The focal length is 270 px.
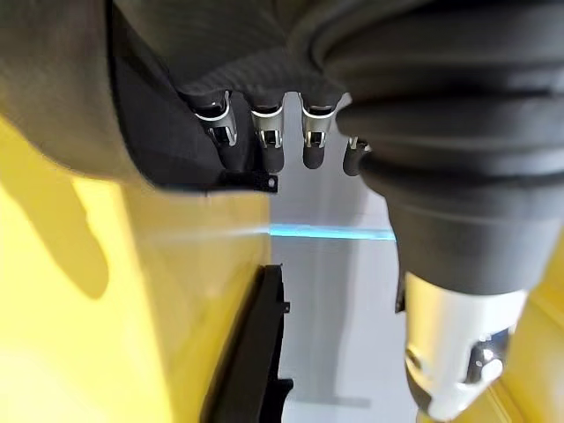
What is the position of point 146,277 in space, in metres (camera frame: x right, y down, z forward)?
(-0.067, 0.024, 0.132)

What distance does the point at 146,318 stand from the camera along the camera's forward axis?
0.134 meters

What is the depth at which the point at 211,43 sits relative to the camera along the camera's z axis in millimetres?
68

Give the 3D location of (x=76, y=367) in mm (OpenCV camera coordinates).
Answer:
(-80, 53, 105)

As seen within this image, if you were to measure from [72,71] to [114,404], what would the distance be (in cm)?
12.8

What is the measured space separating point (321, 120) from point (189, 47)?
0.283ft

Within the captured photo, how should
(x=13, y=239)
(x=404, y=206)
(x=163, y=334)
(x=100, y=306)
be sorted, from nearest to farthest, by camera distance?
(x=404, y=206) < (x=13, y=239) < (x=100, y=306) < (x=163, y=334)

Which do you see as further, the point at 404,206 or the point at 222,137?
the point at 222,137

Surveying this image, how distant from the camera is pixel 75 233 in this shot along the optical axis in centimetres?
10.2

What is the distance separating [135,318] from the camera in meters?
0.127

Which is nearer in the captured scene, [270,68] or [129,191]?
[270,68]

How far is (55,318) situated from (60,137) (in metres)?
0.063

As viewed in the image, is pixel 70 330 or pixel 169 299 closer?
pixel 70 330

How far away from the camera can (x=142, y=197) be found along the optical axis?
0.410 feet

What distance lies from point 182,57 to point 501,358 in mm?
112

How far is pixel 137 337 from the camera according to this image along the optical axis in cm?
12.8

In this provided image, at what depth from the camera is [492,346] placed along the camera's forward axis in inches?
2.61

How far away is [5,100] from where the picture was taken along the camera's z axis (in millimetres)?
75

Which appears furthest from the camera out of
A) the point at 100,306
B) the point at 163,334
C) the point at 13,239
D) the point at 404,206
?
the point at 163,334

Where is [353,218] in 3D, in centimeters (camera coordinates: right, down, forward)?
(17.8, -2.3, 74.6)

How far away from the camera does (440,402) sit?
0.079m

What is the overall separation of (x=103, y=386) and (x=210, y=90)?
12.5 cm

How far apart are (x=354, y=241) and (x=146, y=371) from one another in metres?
0.685
